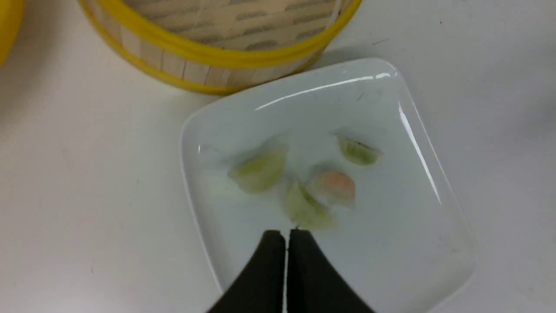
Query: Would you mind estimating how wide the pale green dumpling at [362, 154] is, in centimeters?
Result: It measures about 2.0 cm.
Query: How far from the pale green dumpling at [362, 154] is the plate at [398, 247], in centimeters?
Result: Looks like 9.4 cm.
